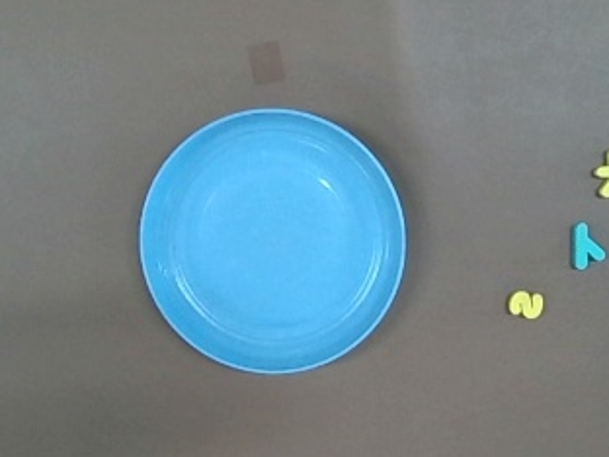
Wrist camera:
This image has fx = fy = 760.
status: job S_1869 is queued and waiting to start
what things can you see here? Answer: a blue plate, a small brown patch that looks like tape, two yellow pieces and a teal piece.
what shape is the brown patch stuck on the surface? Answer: roughly rectangular
I'd like to know the distance between point (346, 381) and point (383, 383). In cm, please. Use a full sentence. Answer: Going straight from point (346, 381) to point (383, 383) covers 2.9 centimetres.
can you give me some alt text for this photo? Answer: an empty blue plate on a brown surface with a few colourful pieces off to the right.
I want to know how far the blue plate seen at (270, 241) is from point (305, 124). In cm, please. Use a full sentence. Answer: The direct distance between the blue plate seen at (270, 241) and point (305, 124) works out to 9.3 centimetres.
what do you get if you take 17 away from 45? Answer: 28
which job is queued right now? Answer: S_1869
